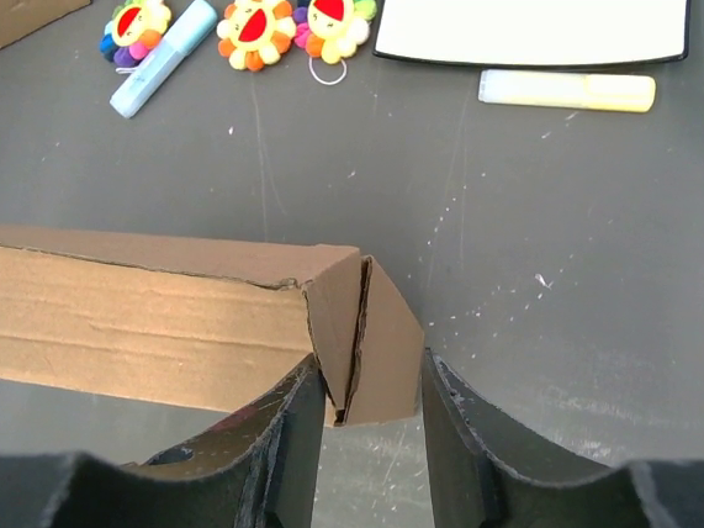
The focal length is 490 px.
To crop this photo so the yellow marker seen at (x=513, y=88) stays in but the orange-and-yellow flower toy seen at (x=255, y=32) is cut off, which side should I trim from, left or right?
Left
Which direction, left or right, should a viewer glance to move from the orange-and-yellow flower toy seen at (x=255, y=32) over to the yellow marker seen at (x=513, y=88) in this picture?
Right
